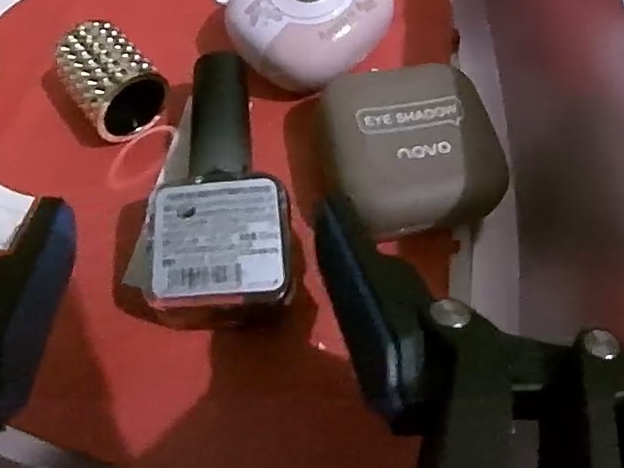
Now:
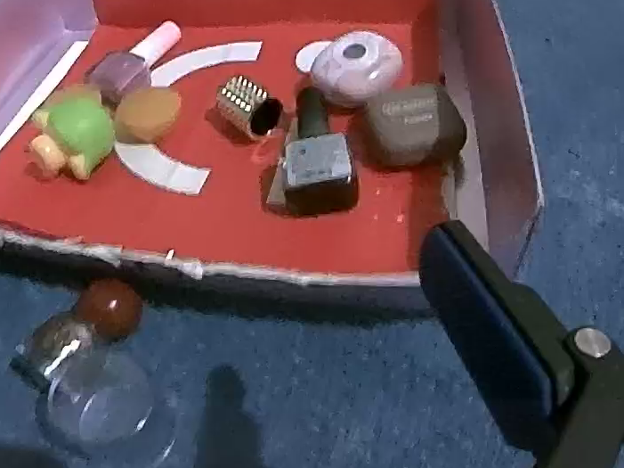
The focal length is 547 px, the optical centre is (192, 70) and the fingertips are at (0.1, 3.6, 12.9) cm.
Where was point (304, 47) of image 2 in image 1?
out of view
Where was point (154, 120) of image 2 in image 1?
out of view
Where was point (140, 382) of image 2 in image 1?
out of view
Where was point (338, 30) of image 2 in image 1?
out of view
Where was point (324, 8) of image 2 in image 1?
out of view
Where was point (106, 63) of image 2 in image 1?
out of view
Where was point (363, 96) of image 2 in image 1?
[318, 75]
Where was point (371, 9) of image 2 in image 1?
out of view
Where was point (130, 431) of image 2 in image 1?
out of view
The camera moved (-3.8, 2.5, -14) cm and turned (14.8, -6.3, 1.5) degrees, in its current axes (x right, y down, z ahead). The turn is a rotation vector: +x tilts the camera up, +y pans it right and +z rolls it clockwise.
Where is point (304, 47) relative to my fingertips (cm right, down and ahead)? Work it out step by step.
Match in image 1: out of view, so can't triangulate
Estimated depth: about 35.5 cm
Right of the camera = (x - centre x) * depth / focal length = (304 - 192) * 35.5 / 547 = 7.3 cm
Down from the camera = (y - centre y) * depth / focal length = (47 - 70) * 35.5 / 547 = -1.5 cm
From the fingertips = (right, down, depth) - fingertips = (7.3, -1.5, 35.5) - (0.1, 3.6, 12.9) = (7.2, -5.1, 22.6) cm
Would the fingertips close on that exact spot? no
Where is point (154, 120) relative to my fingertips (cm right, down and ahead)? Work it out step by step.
Match in image 1: out of view, so can't triangulate
Estimated depth: about 30.3 cm
Right of the camera = (x - centre x) * depth / focal length = (154 - 192) * 30.3 / 547 = -2.1 cm
Down from the camera = (y - centre y) * depth / focal length = (120 - 70) * 30.3 / 547 = 2.8 cm
From the fingertips = (right, down, depth) - fingertips = (-2.1, 2.8, 30.3) - (0.1, 3.6, 12.9) = (-2.2, -0.8, 17.4) cm
Would the fingertips close on that exact spot? no
